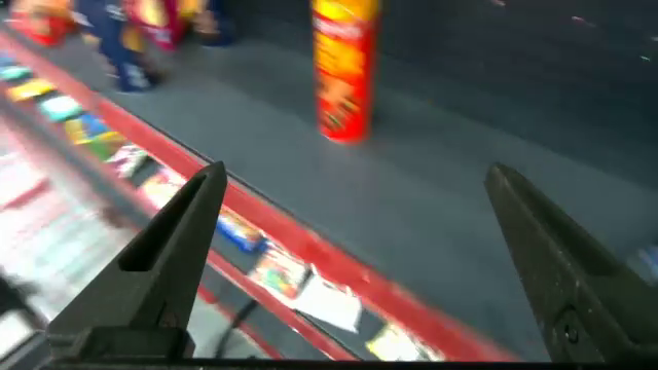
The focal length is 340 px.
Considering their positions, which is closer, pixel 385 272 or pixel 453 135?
pixel 385 272

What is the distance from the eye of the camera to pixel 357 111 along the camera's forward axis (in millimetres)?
429

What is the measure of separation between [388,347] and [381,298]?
0.40 metres

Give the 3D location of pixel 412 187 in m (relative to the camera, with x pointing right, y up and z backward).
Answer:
(0.100, 0.000, -0.414)

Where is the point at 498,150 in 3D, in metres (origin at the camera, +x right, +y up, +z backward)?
(0.226, 0.050, -0.457)

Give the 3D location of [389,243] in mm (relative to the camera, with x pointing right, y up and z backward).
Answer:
(63, -59, -364)

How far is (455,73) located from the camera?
1.580 ft

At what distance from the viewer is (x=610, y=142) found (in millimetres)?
417

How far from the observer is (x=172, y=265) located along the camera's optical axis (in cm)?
8.5

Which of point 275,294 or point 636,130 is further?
point 275,294

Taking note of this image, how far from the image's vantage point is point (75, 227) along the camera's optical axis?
1.43 meters

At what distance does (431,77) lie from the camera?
1.657ft

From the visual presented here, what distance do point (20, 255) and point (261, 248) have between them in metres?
1.21

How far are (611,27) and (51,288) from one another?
1721mm

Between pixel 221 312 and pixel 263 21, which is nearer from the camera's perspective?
pixel 263 21

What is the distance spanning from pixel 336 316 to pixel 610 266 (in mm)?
689

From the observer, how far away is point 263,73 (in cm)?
58.7

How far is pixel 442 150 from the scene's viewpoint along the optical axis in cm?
45.6

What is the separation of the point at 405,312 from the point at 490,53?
343 mm

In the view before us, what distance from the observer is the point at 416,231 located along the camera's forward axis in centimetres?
37.4

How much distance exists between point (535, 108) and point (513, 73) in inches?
2.17

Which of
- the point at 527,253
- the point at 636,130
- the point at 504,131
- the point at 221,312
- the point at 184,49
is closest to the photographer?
the point at 527,253

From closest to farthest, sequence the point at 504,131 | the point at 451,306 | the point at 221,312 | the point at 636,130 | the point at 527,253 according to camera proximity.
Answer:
the point at 527,253, the point at 451,306, the point at 636,130, the point at 504,131, the point at 221,312
